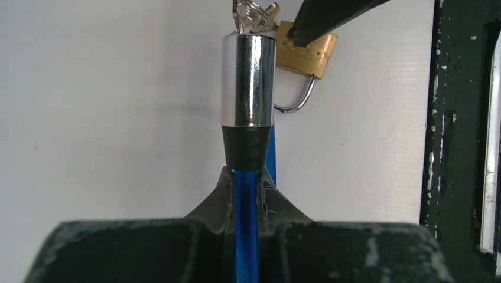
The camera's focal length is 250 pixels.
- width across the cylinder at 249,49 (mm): 23
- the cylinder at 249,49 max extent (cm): 3.9
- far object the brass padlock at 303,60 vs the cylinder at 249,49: brass padlock
